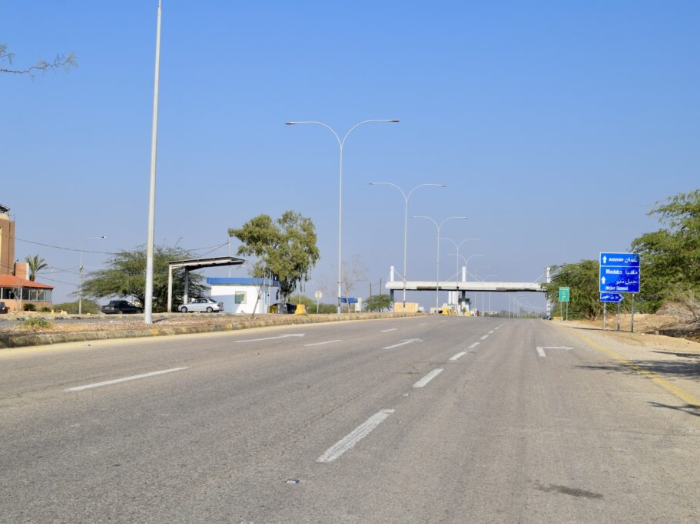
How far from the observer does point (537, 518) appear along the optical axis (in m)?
4.66

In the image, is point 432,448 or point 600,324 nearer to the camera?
point 432,448

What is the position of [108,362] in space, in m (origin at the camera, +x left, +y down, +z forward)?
(4.14, 1.73, 12.41)

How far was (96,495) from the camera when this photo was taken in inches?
185

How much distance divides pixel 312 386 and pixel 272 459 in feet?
14.2

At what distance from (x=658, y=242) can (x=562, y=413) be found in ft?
104

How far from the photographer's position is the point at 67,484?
490 cm

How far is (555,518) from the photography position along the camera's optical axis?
4.67 meters

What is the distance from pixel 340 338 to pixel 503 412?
13.4 metres

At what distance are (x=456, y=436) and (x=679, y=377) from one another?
8445mm

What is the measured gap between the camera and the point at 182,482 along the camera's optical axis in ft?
16.6

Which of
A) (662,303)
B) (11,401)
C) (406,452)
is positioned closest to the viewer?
(406,452)

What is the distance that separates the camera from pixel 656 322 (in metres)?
47.8

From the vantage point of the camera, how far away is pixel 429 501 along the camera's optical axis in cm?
491

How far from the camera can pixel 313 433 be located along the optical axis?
6921mm

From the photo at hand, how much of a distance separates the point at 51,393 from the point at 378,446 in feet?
14.3

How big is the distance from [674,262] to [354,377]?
80.9 ft

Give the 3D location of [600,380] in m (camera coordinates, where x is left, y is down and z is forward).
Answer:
(-4.32, 2.04, 12.60)

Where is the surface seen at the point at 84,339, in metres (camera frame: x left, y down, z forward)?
(6.67, 1.95, 18.13)

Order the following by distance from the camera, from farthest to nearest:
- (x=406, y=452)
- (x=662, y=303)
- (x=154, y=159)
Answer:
1. (x=662, y=303)
2. (x=154, y=159)
3. (x=406, y=452)

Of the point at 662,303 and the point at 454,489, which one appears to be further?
the point at 662,303

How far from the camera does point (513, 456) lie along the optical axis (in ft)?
20.7

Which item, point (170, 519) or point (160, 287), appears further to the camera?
point (160, 287)
